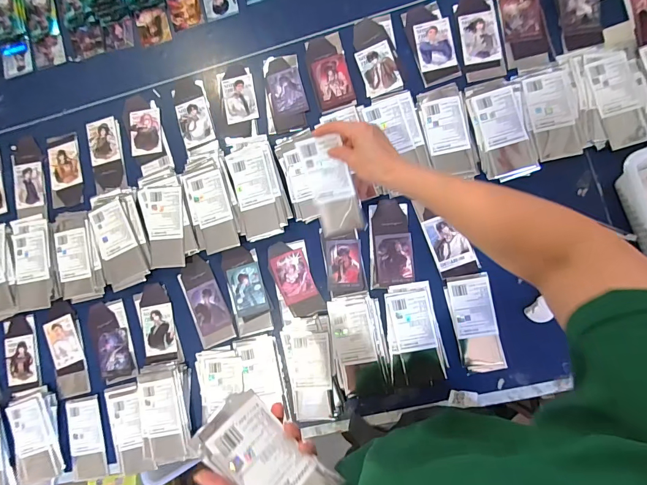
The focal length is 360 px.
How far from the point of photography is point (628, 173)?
563 millimetres

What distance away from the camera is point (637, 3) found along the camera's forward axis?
65.9cm

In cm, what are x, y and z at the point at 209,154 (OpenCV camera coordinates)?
(-22.9, -17.7, 72.8)

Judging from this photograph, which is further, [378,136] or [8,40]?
[8,40]

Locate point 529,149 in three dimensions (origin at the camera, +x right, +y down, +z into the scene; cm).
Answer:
(36.6, -16.6, 64.2)

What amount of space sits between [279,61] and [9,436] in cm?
93.8

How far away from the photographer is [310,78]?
2.391ft

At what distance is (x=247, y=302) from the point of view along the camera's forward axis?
0.71m

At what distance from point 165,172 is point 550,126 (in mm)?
739

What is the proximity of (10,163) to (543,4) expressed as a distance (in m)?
1.17

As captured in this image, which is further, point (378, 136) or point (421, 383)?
point (421, 383)

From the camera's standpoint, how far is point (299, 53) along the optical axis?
0.74 meters

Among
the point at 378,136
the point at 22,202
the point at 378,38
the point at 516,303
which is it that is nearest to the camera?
the point at 378,136

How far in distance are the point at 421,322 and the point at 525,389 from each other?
8.20 inches

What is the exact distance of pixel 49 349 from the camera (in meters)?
0.76

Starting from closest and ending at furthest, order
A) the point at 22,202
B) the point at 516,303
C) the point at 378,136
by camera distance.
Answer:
the point at 378,136 → the point at 516,303 → the point at 22,202

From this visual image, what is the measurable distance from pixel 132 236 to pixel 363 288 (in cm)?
46.5

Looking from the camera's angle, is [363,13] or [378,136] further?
[363,13]

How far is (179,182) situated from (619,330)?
2.296ft

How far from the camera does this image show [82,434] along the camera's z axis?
0.73m

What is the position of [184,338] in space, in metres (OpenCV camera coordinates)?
(-0.277, 0.193, 0.722)

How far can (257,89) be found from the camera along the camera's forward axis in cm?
74.2

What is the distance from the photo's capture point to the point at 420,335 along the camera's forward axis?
643 millimetres
